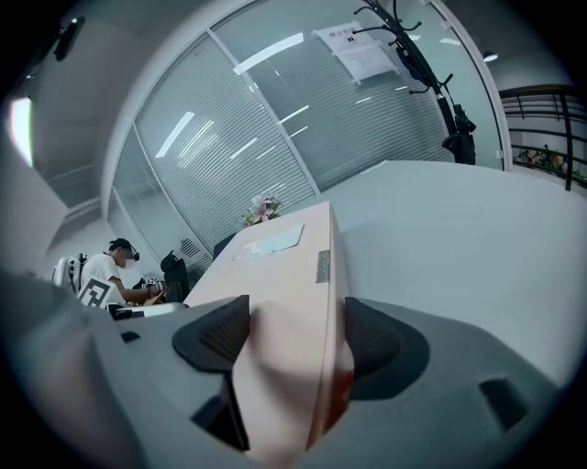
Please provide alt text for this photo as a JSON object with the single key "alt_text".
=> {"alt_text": "Fisheye view of a gripper holding a pale box in an office with glass partitions, with a person seated in the background."}
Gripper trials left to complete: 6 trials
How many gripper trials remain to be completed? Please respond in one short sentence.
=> There are 6 trials left to complete.
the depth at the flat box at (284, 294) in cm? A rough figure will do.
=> It's about 10 centimeters away.
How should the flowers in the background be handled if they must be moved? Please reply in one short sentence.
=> They should be moved gently so that the petals are not crushed.
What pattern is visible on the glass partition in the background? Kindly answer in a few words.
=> Fine horizontal stripes
